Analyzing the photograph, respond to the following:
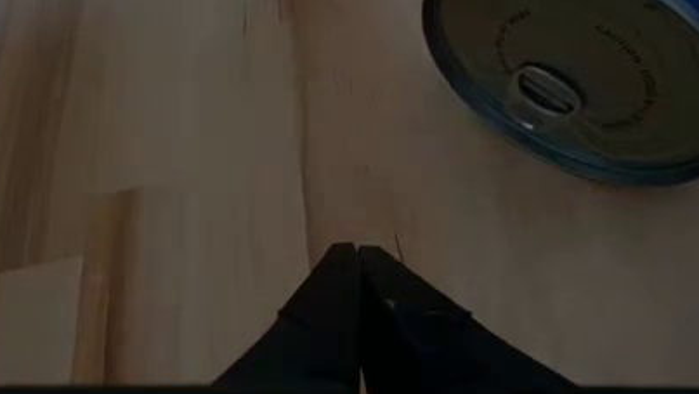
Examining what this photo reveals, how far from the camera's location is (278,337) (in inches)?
2.70

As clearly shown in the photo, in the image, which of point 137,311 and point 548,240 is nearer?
point 548,240

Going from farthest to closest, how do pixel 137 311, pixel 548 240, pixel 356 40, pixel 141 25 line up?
pixel 141 25 > pixel 356 40 > pixel 137 311 > pixel 548 240

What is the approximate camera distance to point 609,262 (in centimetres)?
17.2

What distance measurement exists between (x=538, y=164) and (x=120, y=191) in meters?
0.160

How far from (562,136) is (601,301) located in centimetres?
5.0

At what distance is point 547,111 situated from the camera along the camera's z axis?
17.0 cm

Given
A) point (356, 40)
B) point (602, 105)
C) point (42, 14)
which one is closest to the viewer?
point (602, 105)

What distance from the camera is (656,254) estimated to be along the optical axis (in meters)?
0.170

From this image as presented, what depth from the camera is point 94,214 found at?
0.732ft

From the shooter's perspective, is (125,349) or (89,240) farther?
(89,240)

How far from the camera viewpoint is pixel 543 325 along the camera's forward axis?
169 millimetres

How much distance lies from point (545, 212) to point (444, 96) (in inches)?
2.19

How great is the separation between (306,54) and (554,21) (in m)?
0.115

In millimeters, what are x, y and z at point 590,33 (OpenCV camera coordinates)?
(57, -38, 134)

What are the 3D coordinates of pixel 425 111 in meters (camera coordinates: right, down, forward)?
(0.028, -0.031, 0.207)

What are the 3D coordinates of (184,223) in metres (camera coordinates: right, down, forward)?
(-0.063, 0.010, 0.212)

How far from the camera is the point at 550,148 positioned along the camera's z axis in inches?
7.20

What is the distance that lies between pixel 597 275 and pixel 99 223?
0.595ft

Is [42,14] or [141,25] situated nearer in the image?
[141,25]

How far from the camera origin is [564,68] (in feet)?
0.497

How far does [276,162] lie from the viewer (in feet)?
0.699

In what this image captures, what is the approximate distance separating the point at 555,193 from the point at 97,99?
0.197 m
